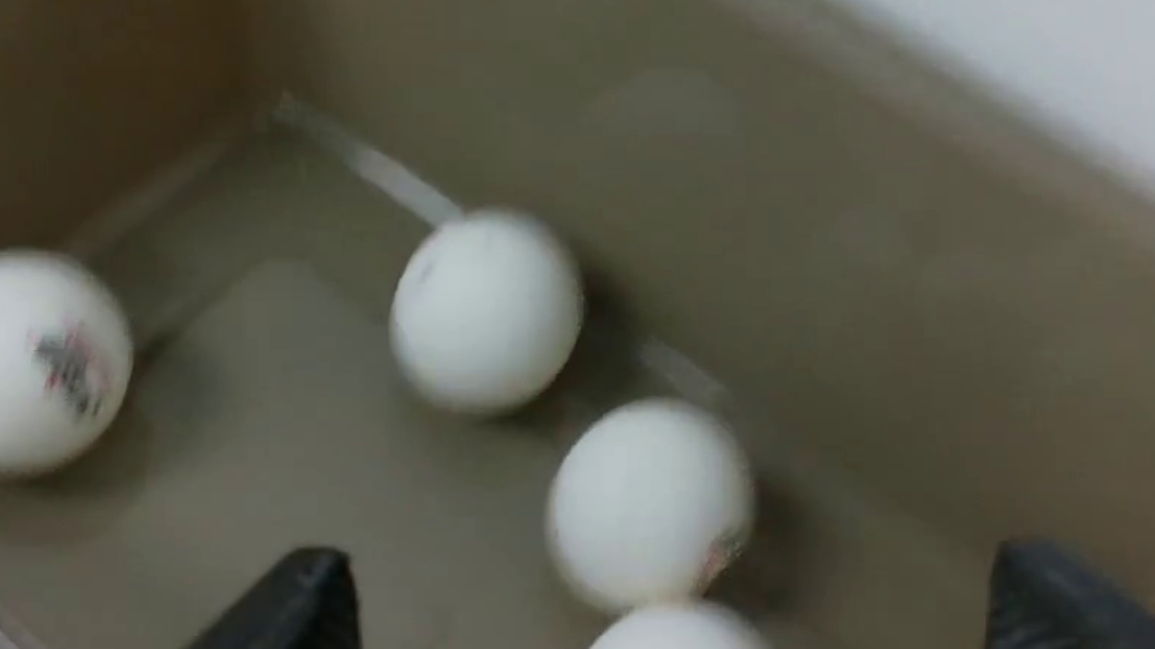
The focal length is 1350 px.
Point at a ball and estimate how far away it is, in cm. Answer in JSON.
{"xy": [24, 343], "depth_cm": 25.7}
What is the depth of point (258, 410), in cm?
29.8
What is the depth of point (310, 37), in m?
0.326
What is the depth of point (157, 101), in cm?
32.0
